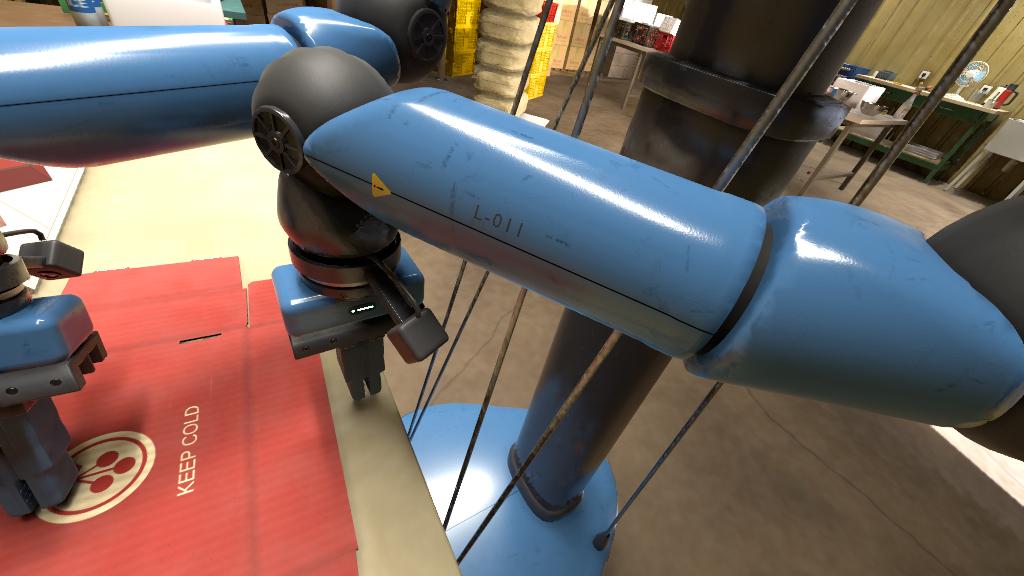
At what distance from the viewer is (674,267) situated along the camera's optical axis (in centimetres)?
14.2

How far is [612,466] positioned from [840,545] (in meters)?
0.690

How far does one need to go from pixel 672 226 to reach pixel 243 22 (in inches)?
208.77

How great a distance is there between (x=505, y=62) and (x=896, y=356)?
12.473ft

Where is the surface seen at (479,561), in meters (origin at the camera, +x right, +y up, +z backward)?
(-0.061, -0.510, -0.718)

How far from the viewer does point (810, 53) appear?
0.187 m

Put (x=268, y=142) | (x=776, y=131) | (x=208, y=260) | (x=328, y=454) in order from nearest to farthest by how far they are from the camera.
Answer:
(x=268, y=142) < (x=776, y=131) < (x=328, y=454) < (x=208, y=260)

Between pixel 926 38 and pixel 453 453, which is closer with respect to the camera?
pixel 453 453

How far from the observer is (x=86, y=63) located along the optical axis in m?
0.211

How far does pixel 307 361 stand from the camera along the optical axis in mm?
388

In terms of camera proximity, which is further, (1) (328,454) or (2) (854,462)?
(2) (854,462)

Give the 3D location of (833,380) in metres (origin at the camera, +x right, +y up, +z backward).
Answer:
(0.111, -0.032, -0.132)

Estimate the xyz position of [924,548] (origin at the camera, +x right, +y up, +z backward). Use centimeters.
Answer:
(126.0, -79.6, -117.6)

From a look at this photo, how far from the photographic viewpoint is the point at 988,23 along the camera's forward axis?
0.728 feet

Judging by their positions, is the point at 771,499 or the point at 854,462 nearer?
the point at 771,499

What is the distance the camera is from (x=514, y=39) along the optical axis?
3243 mm

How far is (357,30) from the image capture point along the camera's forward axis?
304 mm

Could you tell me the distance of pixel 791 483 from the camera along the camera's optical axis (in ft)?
4.154

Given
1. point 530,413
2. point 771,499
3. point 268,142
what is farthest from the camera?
point 771,499

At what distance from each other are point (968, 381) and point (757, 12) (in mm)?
300

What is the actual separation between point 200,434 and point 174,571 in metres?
0.100

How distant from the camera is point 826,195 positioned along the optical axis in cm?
377.1

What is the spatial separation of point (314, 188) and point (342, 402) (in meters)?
0.233
